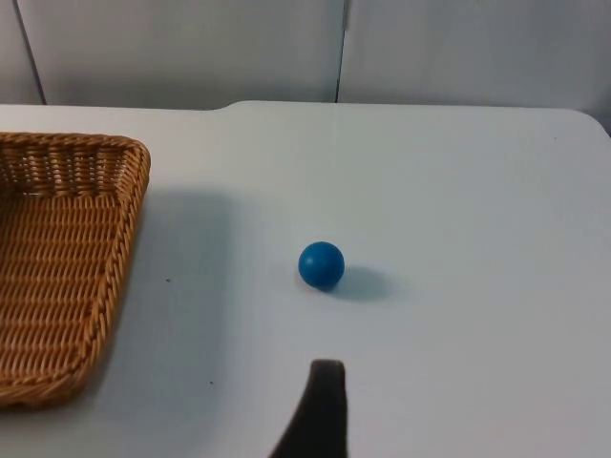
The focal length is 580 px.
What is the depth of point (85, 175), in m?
0.604
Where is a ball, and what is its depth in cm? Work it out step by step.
Location: (321, 264)
Endpoints: (300, 253), (341, 276)
Size in pixels = √((341 - 300)² + (276 - 253)²) = 47 px
True size ≈ 4.3 cm
Distance = focal length · true size / size in pixels = 580 · 4.3 / 47 = 53.1 cm
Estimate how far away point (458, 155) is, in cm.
72.6
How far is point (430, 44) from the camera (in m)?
0.774
